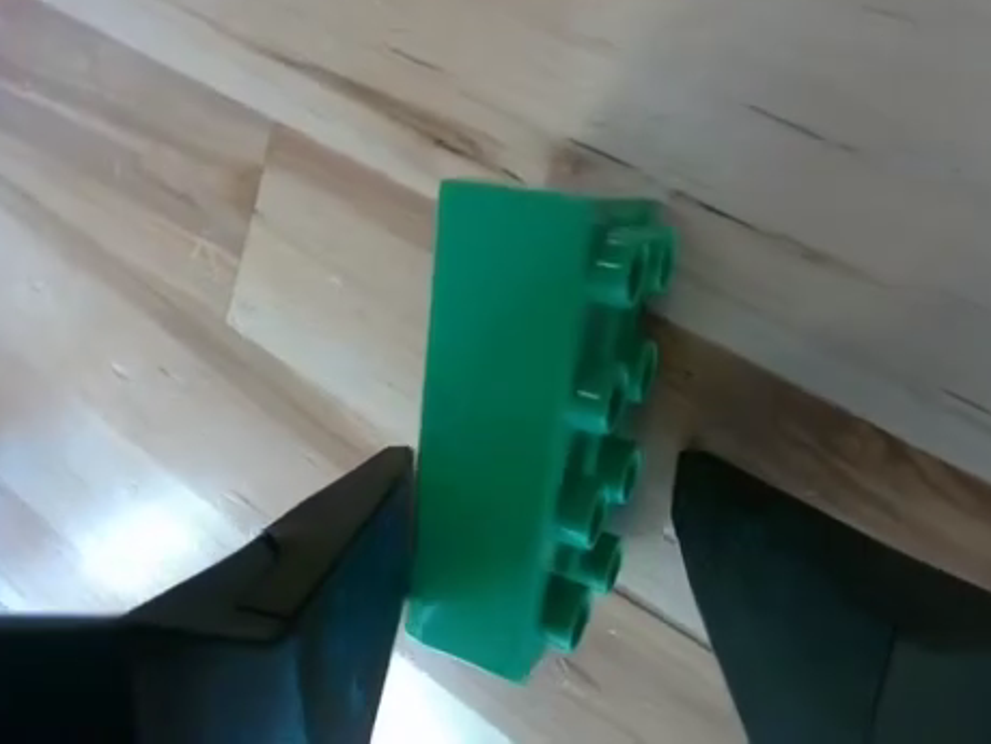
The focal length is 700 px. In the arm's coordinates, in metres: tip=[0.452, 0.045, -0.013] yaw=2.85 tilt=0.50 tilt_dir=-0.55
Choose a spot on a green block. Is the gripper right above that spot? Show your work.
Green block: pixel (524, 432)
Spot straight below the gripper: (560, 484)
Offset right in the image ≈ 0.006 m (as if seen from straight overhead; perspective puts the point's pixel left of the landing spot)
Offset up in the image ≈ 0.018 m
Image right, in the arm's axes = (cos(yaw), sin(yaw)) = (cos(2.85), sin(2.85)) = (-0.958, 0.287)
Image up, in the arm's axes = (-sin(yaw), cos(yaw)) = (-0.287, -0.958)
Move = offset right · image right + offset up · image up = 0.006 · (-0.958, 0.287) + 0.018 · (-0.287, -0.958) = (-0.011, -0.016) m
Target = tip + move = (0.452, 0.045) + (-0.011, -0.016) = (0.441, 0.029) m
Length of the move = √((-0.011)² + (-0.016)²) = 0.019 m
Lined up (within 0.02 m)? 0.019 < 0.02, so yes
